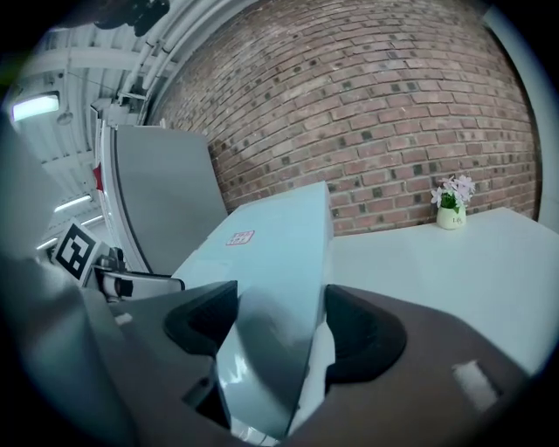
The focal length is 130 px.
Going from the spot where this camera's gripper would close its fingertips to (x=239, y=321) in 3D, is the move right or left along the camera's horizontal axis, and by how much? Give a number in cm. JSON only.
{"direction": "left", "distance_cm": 2.3}

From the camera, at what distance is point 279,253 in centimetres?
11.1

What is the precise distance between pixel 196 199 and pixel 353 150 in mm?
738

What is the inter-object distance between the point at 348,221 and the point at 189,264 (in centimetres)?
58.2

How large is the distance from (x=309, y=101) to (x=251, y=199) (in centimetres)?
55.9

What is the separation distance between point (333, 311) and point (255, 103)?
81.2 centimetres

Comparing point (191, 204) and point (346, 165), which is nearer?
point (346, 165)

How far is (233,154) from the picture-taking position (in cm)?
68.0

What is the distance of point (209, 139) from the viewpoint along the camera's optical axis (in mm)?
718

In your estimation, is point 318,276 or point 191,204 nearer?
point 318,276

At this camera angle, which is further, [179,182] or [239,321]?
[179,182]

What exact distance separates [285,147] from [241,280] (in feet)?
1.948

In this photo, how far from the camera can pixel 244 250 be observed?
0.425 feet

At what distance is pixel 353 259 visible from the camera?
401 mm

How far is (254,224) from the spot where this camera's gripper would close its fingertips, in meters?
0.072

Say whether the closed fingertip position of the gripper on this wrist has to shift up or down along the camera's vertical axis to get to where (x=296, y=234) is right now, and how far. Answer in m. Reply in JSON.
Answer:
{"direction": "up", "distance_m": 0.039}

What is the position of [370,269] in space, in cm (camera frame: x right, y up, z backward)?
(25.9, -14.5, -32.5)

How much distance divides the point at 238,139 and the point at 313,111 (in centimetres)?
41.4

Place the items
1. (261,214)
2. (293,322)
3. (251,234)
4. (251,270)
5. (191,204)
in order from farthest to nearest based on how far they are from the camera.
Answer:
(191,204)
(261,214)
(251,234)
(251,270)
(293,322)

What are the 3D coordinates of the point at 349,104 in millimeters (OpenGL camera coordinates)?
(272, 458, -386)

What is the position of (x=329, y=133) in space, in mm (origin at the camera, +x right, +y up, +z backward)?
(197, 352, -462)

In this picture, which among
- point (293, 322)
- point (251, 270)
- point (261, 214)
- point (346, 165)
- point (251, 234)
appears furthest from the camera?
point (346, 165)

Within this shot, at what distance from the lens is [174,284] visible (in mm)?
123

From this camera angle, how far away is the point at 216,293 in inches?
2.67

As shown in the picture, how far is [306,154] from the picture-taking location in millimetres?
530

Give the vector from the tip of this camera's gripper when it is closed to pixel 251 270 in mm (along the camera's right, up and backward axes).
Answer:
(-19, 8, -3)

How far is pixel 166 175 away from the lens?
0.449 metres
